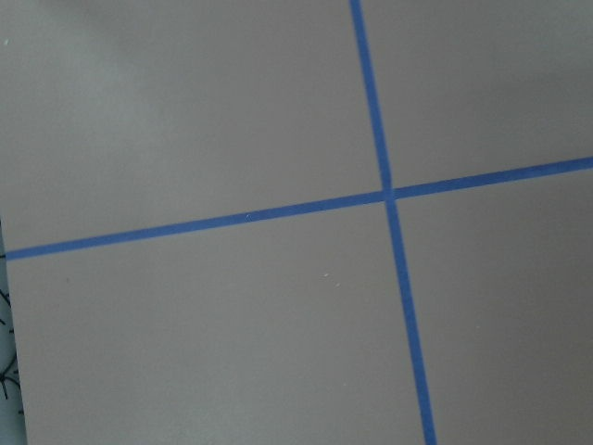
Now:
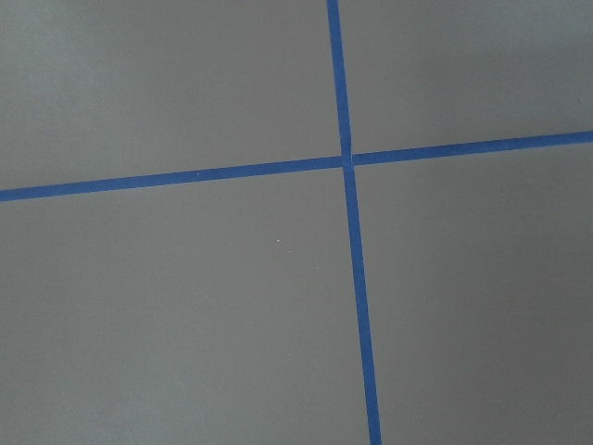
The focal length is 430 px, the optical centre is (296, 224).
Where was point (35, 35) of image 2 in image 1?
[100, 101]
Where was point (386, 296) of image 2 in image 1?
[436, 326]
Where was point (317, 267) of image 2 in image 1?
[365, 300]
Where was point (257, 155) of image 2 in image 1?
[301, 195]
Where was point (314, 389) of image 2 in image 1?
[369, 420]
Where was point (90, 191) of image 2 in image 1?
[153, 237]
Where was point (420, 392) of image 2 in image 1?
[477, 423]
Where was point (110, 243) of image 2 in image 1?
[173, 284]
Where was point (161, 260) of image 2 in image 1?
[219, 298]
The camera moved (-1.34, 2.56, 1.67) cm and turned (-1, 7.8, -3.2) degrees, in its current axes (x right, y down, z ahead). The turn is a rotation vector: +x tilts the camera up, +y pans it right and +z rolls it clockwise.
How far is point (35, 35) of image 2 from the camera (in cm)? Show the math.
In image 1: (100, 101)
Lens distortion: small
Without the rotation = (100, 101) rotated by (1, -7.8, 3.2) degrees = (31, 70)
Disparity in y = 70 − 35 = 35 px
Pixels from centre = 70 − 224 = -154 px
Depth = (focal length × move down − pixels from centre × move ahead) ÷ disparity = (430 × 2.56 − (-154) × 1.67) ÷ 35 = (1100.8 − (-257.18)) ÷ 35 = 1357.98 ÷ 35 = 38.8 cm
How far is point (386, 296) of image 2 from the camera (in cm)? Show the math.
In image 1: (436, 326)
Lens distortion: small
Without the rotation = (436, 326) rotated by (1, -7.8, 3.2) degrees = (368, 321)
Disparity in y = 321 − 296 = 25 px
Pixels from centre = 321 − 224 = 97 px
Depth = (focal length × move down − pixels from centre × move ahead) ÷ disparity = (430 × 2.56 − 97 × 1.67) ÷ 25 = (1100.8 − 161.99) ÷ 25 = 938.81 ÷ 25 = 37.6 cm
